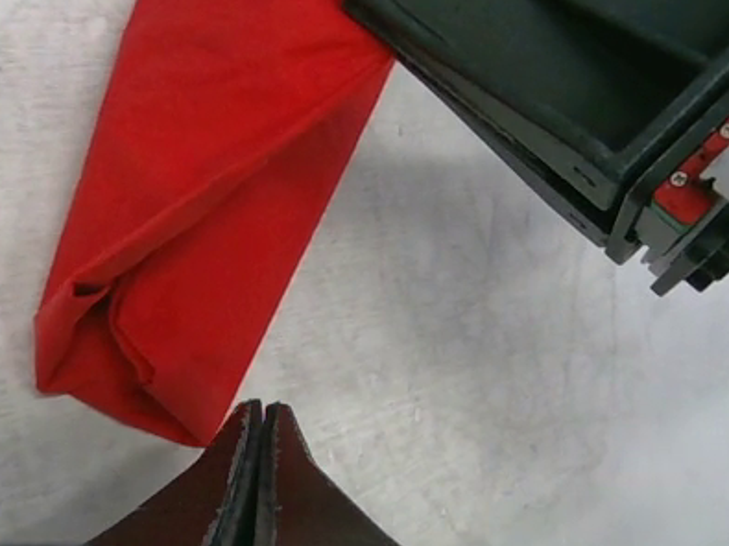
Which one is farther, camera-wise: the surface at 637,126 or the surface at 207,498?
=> The surface at 637,126
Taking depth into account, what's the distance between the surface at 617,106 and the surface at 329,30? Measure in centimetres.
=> 6.4 centimetres
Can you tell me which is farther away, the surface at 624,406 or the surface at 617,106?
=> The surface at 624,406
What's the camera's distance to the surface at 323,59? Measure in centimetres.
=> 16.4 centimetres
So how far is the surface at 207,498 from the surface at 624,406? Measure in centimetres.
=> 27.9 centimetres
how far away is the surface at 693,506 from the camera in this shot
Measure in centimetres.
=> 35.5 centimetres
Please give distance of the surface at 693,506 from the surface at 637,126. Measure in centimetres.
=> 27.8 centimetres
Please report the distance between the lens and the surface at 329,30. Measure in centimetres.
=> 16.5 centimetres
